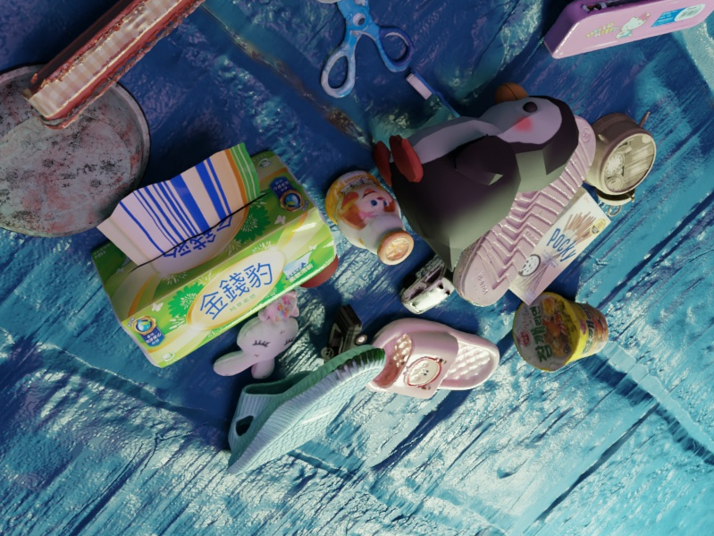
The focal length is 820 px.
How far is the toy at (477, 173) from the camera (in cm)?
79.0
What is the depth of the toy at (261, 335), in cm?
86.0
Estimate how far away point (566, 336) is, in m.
1.024
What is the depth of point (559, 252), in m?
0.999
